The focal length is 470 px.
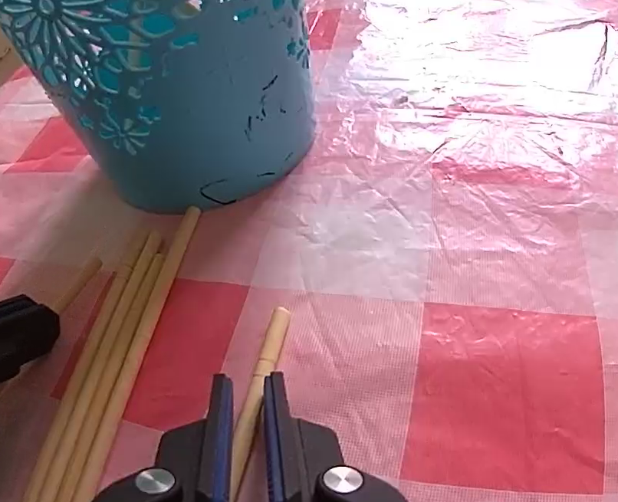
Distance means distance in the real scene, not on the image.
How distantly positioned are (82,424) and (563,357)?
147mm

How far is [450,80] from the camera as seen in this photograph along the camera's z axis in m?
0.22

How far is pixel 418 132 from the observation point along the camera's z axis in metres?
0.20

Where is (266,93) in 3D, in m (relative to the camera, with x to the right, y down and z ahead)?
(-0.014, -0.055, 0.159)

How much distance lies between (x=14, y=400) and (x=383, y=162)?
16.7 centimetres

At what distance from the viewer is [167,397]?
0.13 metres

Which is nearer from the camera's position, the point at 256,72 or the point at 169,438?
the point at 169,438

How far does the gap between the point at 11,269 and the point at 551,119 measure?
0.25 meters

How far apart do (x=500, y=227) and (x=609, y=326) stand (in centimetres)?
5.2

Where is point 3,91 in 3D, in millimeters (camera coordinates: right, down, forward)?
(-242, -134, 307)

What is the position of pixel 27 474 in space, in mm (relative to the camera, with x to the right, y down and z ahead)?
(-88, 71, 118)

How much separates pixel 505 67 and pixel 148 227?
19.4cm

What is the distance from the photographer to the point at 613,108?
7.42 inches

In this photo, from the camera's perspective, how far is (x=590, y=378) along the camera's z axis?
11.5cm

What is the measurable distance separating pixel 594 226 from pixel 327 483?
0.13 metres

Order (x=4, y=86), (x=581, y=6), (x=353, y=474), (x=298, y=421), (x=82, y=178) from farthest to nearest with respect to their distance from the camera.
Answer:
(x=4, y=86) → (x=581, y=6) → (x=82, y=178) → (x=298, y=421) → (x=353, y=474)

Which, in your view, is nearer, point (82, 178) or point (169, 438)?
point (169, 438)

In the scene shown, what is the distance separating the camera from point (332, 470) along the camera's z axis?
0.264 feet

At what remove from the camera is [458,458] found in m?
0.11

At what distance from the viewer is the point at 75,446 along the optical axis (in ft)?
0.40

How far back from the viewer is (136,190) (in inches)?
7.05

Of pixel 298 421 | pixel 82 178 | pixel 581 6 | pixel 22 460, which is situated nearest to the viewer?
pixel 298 421

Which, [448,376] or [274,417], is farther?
[448,376]
